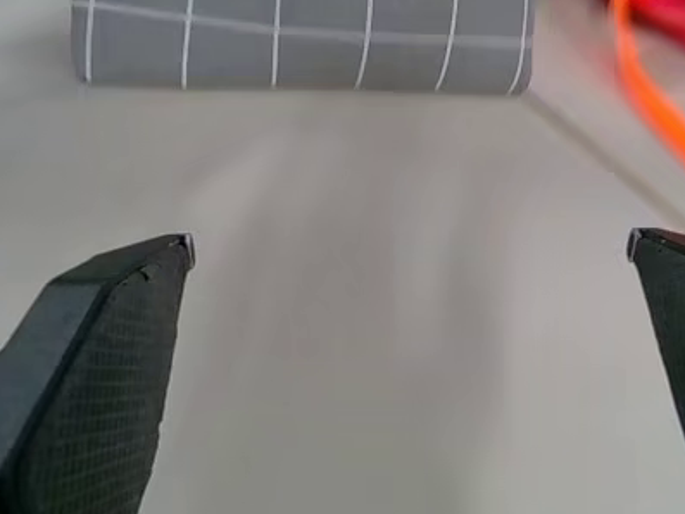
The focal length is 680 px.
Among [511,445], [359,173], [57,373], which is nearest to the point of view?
[57,373]

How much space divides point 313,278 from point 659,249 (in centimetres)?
15.4

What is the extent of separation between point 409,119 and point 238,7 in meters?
0.09

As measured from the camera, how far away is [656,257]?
9.5 centimetres

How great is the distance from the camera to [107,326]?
7.4 cm

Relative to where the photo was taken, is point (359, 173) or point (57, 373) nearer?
point (57, 373)

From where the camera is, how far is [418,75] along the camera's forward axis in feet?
1.08

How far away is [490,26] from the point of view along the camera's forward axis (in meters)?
0.32

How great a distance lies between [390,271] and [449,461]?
7.4 centimetres

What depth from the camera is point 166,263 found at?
9.7 centimetres

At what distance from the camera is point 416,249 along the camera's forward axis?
0.25 meters

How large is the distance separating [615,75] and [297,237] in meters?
0.23

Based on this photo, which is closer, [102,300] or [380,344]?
[102,300]

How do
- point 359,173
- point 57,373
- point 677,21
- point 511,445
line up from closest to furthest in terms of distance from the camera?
point 57,373
point 511,445
point 359,173
point 677,21

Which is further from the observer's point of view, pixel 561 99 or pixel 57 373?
pixel 561 99

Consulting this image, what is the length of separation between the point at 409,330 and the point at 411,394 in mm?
24

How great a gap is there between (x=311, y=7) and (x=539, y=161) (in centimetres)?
12.7

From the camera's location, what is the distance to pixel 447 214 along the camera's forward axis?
26.8cm

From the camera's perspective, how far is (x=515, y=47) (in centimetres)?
32.8

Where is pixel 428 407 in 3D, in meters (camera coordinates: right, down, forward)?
(0.026, 0.044, 0.203)

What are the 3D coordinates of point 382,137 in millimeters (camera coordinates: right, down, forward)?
(18, -54, 304)

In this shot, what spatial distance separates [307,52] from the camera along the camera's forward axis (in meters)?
0.32

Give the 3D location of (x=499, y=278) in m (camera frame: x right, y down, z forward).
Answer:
(0.057, 0.008, 0.244)
